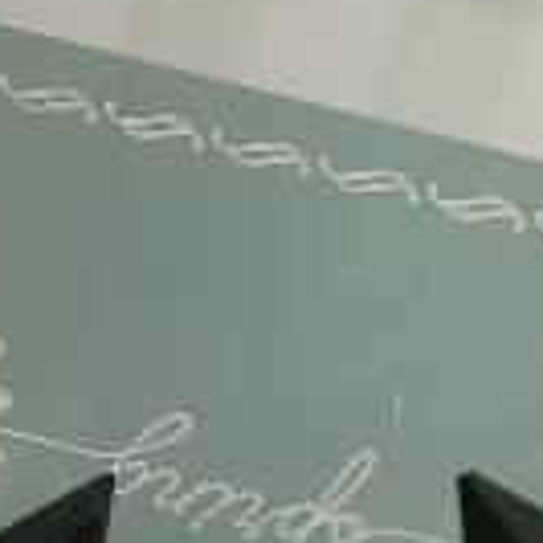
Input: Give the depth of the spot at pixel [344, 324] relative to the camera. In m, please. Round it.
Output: 0.32 m
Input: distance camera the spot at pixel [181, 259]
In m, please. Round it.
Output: 0.32 m
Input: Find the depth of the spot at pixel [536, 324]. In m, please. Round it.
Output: 0.31 m
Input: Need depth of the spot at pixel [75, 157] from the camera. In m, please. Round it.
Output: 0.32 m
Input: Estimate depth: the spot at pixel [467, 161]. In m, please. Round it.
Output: 0.30 m
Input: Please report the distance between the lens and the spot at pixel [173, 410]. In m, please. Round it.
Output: 0.33 m
